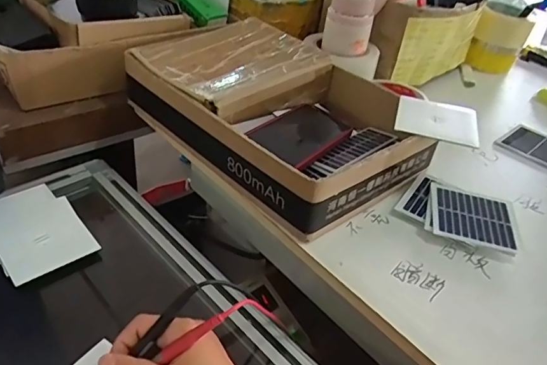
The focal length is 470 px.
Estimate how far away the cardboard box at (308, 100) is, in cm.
60.9
